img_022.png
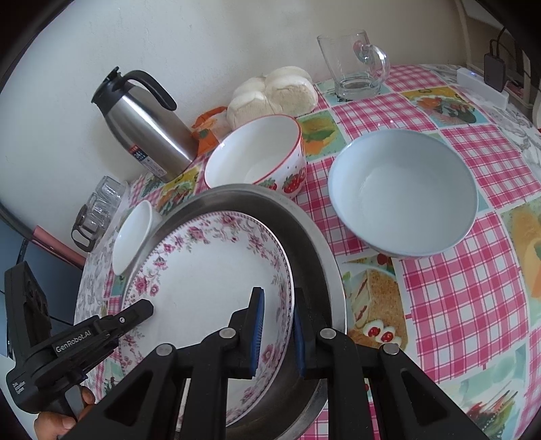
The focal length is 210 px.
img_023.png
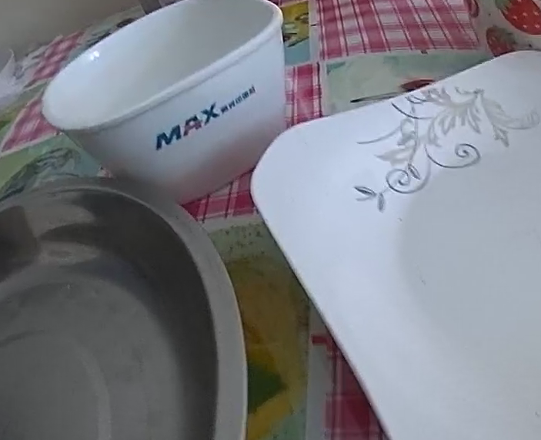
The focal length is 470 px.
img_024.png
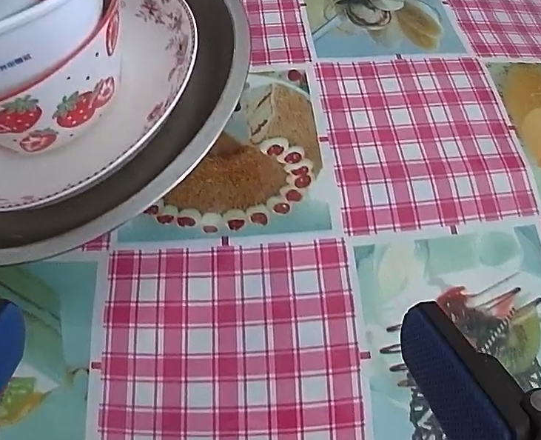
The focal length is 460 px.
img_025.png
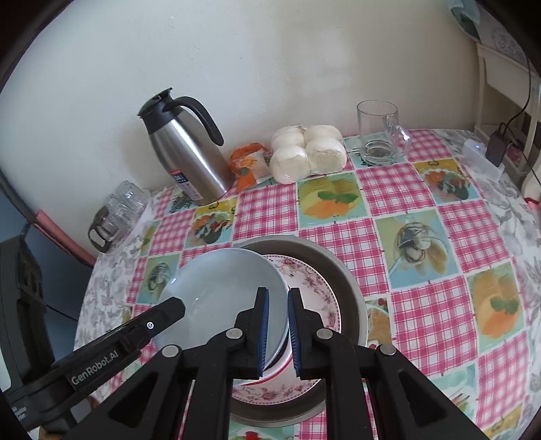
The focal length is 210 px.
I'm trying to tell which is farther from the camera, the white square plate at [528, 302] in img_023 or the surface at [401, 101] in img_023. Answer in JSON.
{"value": "surface at [401, 101] in img_023"}

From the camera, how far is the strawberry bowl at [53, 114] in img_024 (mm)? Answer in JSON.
{"value_mm": 178}

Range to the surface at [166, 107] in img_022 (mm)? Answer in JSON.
{"value_mm": 268}

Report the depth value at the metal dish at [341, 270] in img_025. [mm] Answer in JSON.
{"value_mm": 214}

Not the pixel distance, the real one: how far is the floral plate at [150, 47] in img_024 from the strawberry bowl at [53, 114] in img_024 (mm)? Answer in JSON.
{"value_mm": 91}

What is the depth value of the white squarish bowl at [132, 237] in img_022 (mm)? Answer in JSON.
{"value_mm": 285}

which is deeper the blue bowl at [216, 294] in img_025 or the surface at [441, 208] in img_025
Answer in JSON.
{"value": "surface at [441, 208] in img_025"}

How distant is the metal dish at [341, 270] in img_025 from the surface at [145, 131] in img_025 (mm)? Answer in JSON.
{"value_mm": 621}

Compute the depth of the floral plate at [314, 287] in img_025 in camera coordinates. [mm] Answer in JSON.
{"value_mm": 231}

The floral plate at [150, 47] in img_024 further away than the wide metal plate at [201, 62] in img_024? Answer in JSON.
{"value": true}

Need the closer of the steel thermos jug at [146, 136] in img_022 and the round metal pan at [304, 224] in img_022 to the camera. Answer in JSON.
{"value": "round metal pan"}

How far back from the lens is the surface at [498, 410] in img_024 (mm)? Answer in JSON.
{"value_mm": 71}

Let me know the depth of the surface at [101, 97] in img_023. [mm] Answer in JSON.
{"value_mm": 234}

